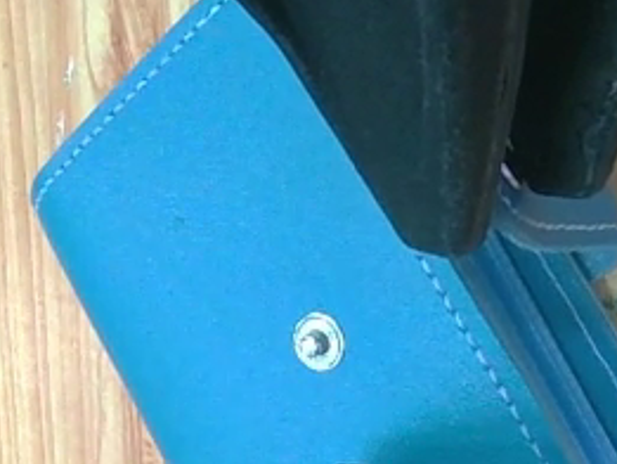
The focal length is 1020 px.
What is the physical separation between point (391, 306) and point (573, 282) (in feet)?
0.092

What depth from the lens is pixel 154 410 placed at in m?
0.173

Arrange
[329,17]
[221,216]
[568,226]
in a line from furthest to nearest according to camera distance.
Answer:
1. [221,216]
2. [568,226]
3. [329,17]

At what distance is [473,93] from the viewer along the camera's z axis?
87mm

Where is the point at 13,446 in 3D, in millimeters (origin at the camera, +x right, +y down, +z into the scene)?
(-62, 46, 219)

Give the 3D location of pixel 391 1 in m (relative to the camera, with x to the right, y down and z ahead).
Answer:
(0.007, -0.019, 0.086)

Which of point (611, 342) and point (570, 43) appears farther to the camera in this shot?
point (611, 342)

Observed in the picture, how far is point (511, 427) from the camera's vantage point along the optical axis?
0.135 metres

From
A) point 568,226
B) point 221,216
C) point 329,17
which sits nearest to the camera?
point 329,17

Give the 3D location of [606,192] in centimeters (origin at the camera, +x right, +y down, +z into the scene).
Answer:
(4.2, -0.5, 14.0)

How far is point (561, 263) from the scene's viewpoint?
14.8 cm

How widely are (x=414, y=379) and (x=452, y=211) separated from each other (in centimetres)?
4.8

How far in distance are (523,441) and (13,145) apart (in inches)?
5.01

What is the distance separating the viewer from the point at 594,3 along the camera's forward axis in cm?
9.5

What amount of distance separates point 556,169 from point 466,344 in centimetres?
3.5

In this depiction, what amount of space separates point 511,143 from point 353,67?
2.5cm

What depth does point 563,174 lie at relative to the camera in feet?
0.365

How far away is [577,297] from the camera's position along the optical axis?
14.9cm

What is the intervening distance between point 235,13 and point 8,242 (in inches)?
3.44

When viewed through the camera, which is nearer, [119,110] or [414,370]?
[414,370]

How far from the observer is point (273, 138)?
15.2 centimetres

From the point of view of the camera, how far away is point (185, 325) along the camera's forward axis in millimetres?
166
